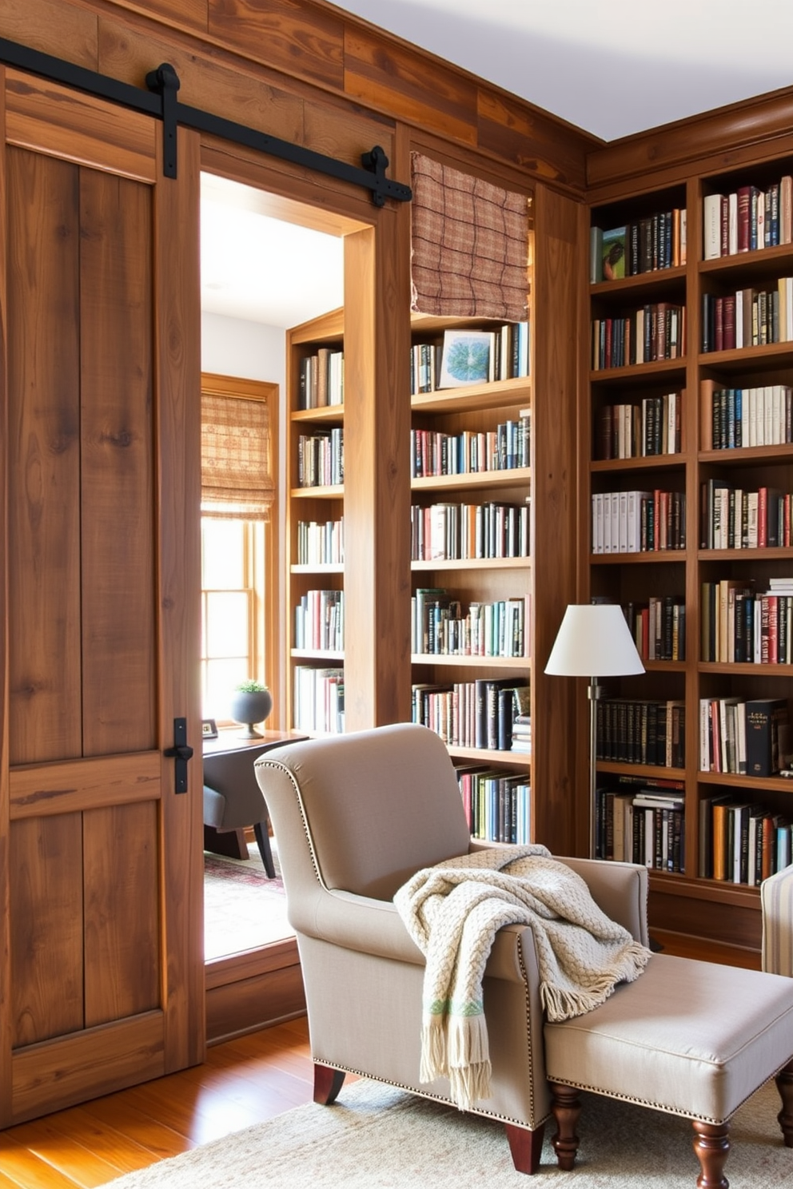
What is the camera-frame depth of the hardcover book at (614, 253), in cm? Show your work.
Edge pixels: (614, 228), (614, 280)
Real span across the view: about 20.6 cm
Span in the image = 280 - 228 = 52 px
Focal length: about 1130 px
Depth = focal length * real span / span in the image = 1130 * 20.6 / 52 = 447.7 cm
